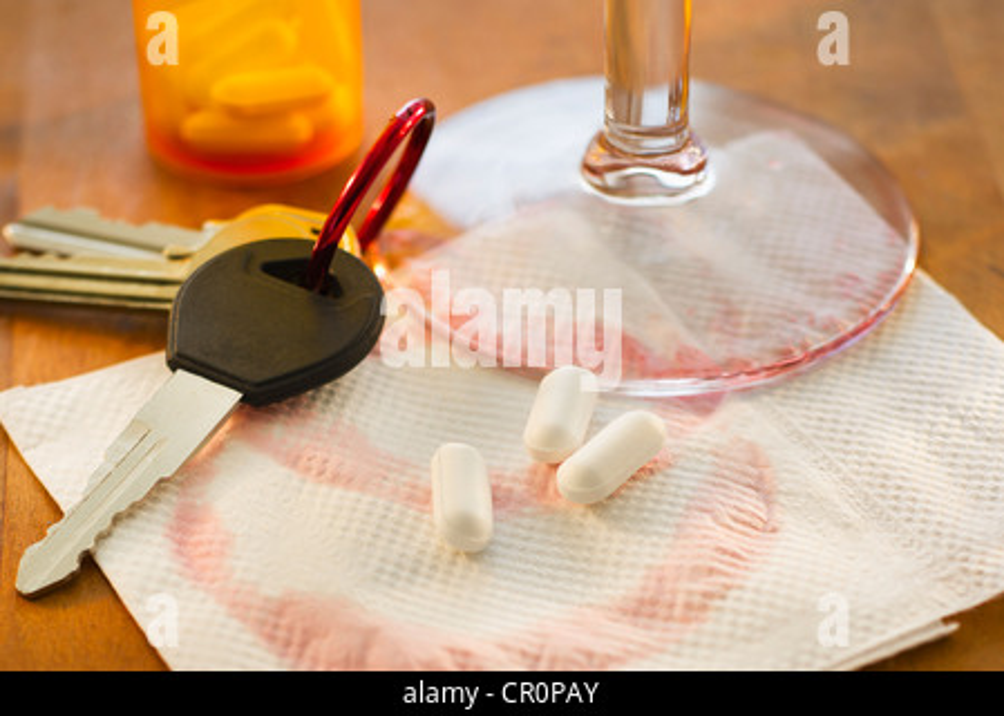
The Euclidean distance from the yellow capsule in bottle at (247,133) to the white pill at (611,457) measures 91 mm.
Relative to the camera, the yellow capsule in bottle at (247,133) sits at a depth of 322 mm.
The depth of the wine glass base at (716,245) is 301 mm.
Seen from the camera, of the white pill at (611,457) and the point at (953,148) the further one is the point at (953,148).
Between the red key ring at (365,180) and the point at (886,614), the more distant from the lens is the red key ring at (365,180).
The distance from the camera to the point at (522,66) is 358 mm.
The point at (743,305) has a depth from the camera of 294 mm.
